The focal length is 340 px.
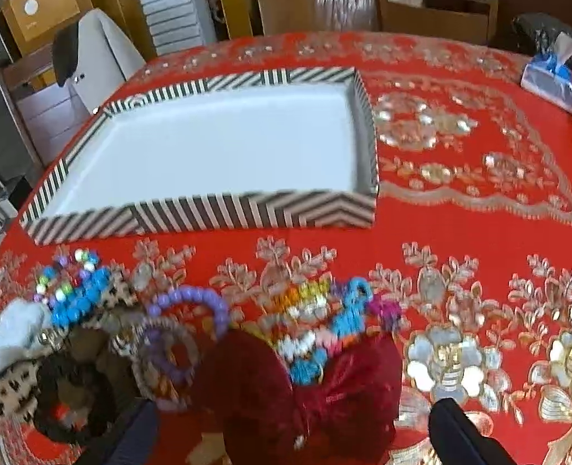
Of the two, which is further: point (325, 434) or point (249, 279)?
point (249, 279)

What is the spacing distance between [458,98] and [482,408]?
1.255ft

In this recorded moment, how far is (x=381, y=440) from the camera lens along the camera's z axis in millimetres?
143

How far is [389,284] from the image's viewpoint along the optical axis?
213mm

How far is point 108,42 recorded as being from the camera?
0.752m

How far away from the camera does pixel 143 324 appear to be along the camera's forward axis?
20.1 cm

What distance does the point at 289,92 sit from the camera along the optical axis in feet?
1.291

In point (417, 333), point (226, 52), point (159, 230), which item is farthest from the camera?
point (226, 52)

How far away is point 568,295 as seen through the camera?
0.189m

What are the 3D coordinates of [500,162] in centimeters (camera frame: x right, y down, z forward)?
(21.1, -8.1, 29.2)

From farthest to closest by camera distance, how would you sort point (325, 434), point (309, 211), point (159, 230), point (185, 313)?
1. point (159, 230)
2. point (309, 211)
3. point (185, 313)
4. point (325, 434)

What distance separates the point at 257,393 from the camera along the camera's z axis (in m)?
0.152

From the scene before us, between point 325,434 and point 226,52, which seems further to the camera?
point 226,52

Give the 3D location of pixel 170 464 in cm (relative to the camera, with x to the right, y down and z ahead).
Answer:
(-6.6, 12.5, 15.0)

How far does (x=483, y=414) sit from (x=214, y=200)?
21.9 cm

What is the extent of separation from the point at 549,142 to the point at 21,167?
263.0 cm

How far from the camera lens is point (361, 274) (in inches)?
8.70

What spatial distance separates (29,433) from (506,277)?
36.5 cm

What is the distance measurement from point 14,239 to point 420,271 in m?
0.421

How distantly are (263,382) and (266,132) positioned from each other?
0.854ft

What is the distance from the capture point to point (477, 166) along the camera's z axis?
0.946 ft

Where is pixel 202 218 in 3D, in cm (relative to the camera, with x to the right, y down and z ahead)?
(-6.2, -1.2, 25.0)
